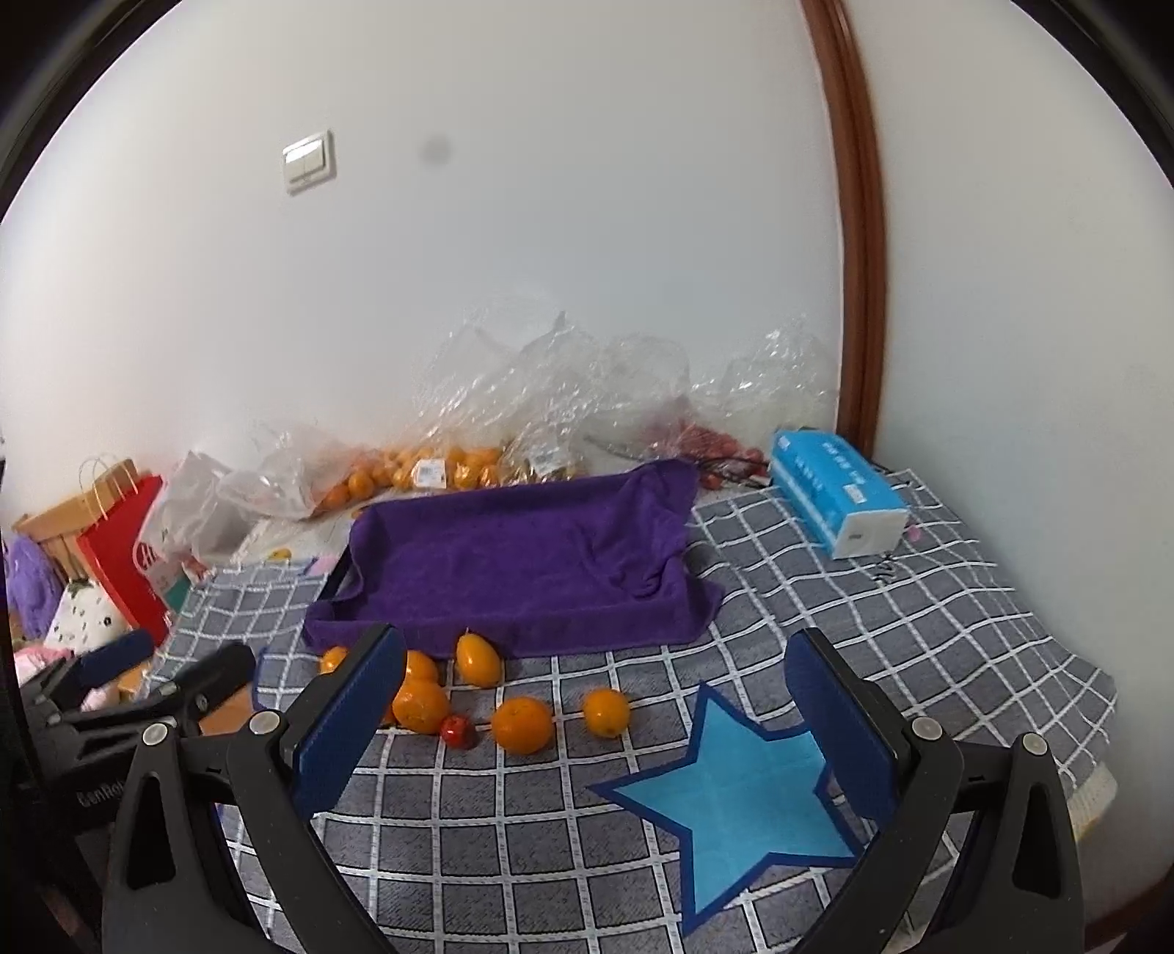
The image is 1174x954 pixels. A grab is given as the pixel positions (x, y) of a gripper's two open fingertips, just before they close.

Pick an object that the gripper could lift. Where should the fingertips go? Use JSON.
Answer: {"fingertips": [[569, 723], [644, 712]]}

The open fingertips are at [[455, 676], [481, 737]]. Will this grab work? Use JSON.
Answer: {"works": false, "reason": "misses"}

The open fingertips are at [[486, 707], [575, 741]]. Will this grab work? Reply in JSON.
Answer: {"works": true}

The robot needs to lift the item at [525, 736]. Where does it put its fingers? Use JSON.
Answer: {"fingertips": [[482, 746], [567, 713]]}

